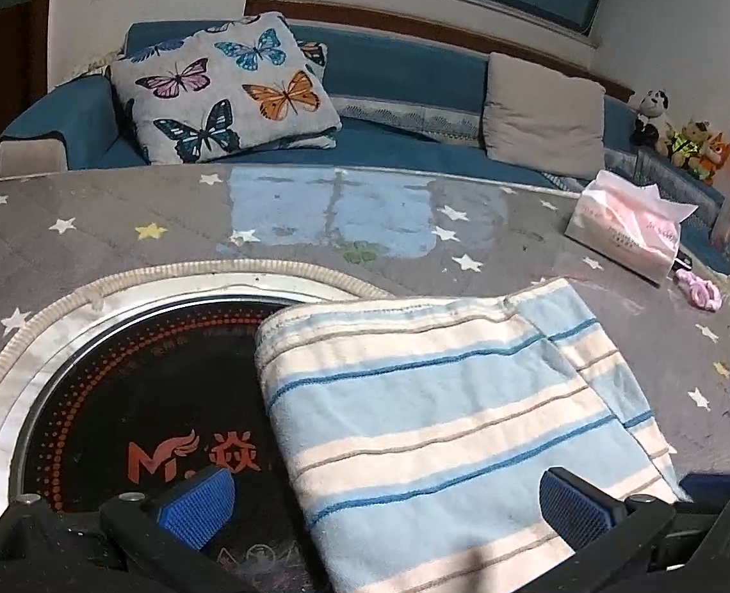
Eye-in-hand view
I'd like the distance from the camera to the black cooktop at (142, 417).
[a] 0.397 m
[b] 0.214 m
b
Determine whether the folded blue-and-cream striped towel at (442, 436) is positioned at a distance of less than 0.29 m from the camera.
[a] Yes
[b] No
a
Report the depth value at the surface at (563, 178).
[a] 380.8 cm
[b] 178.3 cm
b
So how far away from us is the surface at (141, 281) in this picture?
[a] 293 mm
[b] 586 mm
a
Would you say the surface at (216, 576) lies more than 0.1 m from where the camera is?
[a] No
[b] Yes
a
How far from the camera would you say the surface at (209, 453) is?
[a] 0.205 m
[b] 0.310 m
a
